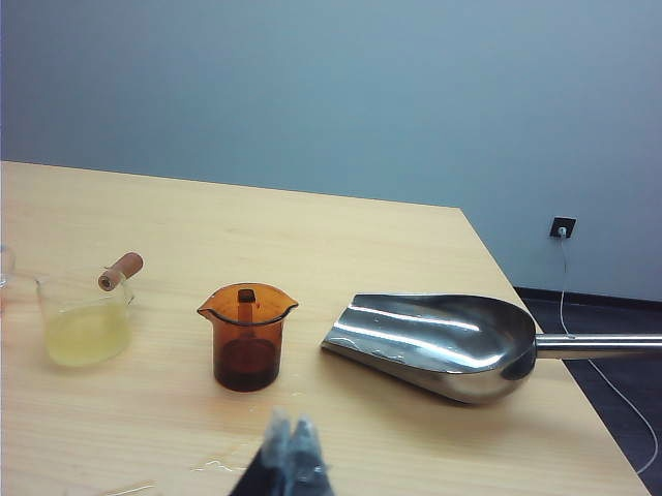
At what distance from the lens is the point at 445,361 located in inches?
14.57

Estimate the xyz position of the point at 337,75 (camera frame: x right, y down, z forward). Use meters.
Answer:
(0.002, -0.606, 1.671)

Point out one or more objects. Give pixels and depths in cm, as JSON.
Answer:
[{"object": "metal scoop", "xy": [435, 340], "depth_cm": 39.2}, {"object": "amber cup", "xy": [247, 336], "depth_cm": 32.4}]

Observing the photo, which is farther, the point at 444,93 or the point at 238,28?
the point at 444,93

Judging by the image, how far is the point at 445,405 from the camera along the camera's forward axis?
0.35 meters

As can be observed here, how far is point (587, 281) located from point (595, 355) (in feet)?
6.56

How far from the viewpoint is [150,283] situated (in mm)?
469

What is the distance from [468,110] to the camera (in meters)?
1.76

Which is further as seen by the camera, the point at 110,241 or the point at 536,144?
the point at 536,144

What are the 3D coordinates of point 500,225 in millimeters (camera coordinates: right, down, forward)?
(680, -87, 1965)

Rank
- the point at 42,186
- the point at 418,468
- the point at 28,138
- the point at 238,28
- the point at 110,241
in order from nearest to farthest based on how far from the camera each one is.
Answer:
1. the point at 418,468
2. the point at 110,241
3. the point at 42,186
4. the point at 238,28
5. the point at 28,138

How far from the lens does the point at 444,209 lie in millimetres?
784

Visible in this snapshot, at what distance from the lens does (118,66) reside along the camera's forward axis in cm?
162.3

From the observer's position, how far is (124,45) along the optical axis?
1.60m

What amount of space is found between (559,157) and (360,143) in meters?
0.79

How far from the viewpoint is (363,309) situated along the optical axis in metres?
0.43

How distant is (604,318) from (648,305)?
236 mm

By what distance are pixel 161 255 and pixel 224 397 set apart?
241 millimetres
